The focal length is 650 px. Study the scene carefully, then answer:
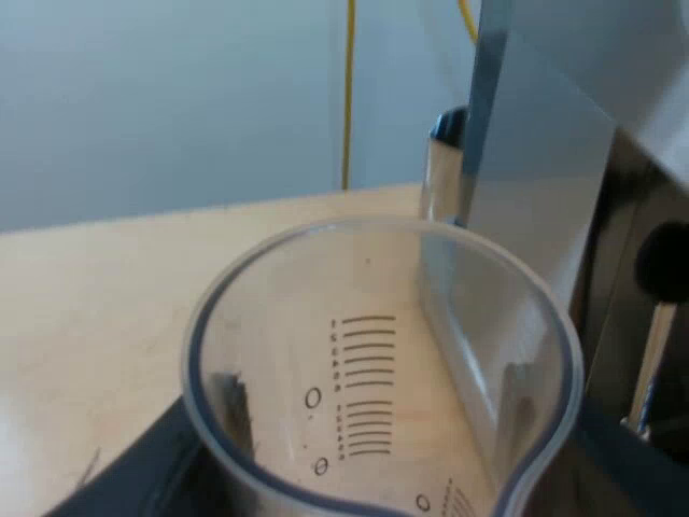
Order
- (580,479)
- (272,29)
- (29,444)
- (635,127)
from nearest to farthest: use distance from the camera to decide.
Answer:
(580,479), (635,127), (29,444), (272,29)

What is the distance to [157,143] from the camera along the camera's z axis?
3.202 feet

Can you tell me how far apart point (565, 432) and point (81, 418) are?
0.37 metres

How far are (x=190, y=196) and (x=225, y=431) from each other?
0.98 meters

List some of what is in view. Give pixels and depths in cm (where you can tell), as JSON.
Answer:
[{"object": "measuring glass", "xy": [377, 323]}, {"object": "coffee machine", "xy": [538, 183], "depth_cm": 27.9}, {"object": "pale wooden table", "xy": [97, 312], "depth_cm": 46.1}]

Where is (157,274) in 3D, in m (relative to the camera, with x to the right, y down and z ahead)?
(-0.147, -0.001, 0.492)

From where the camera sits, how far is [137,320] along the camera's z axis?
45.6cm

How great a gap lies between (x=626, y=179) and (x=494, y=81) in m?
0.11

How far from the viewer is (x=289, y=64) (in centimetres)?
95.0

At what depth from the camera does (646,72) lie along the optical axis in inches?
8.16

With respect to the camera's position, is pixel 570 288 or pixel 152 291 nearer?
pixel 570 288

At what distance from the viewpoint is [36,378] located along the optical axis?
16.44 inches

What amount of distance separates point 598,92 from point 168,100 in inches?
31.93

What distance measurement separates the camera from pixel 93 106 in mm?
920

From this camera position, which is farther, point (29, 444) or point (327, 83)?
point (327, 83)

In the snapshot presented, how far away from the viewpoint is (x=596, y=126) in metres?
0.23

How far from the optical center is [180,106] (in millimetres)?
949

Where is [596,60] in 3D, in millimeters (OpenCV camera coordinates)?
(86, -75, 231)
